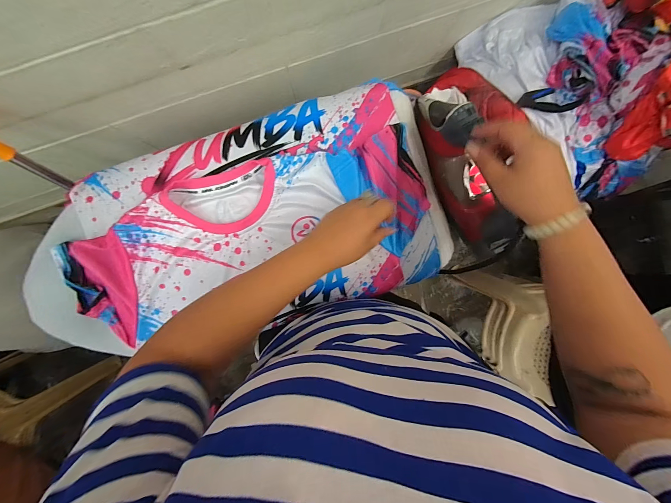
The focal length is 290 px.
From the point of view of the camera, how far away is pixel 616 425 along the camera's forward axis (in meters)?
0.26

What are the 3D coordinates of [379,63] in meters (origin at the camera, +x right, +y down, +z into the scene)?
(0.111, -0.476, 0.722)

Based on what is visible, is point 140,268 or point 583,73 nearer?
point 140,268

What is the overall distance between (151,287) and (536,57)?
3.062 feet

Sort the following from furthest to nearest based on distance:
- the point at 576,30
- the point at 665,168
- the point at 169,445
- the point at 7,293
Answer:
the point at 665,168 → the point at 7,293 → the point at 576,30 → the point at 169,445

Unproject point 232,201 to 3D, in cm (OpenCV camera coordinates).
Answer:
(-16.7, -8.2, 46.4)

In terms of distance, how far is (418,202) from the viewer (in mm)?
463

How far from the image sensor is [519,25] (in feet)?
2.21

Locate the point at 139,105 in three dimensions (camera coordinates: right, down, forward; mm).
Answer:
(-407, -304, 593)

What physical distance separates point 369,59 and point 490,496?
816 millimetres

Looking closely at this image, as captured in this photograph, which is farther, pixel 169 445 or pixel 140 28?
pixel 140 28

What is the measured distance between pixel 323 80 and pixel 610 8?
0.62 m

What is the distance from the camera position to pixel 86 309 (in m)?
0.46

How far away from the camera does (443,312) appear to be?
1.25m

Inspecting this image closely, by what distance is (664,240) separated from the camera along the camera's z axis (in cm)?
118.5

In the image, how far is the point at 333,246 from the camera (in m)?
0.34

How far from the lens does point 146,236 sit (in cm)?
45.5

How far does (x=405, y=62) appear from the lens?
745 mm

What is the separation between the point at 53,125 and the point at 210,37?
36.0 cm

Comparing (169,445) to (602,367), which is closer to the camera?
(169,445)

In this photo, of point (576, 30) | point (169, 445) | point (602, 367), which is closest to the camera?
point (169, 445)

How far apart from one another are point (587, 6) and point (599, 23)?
44 mm
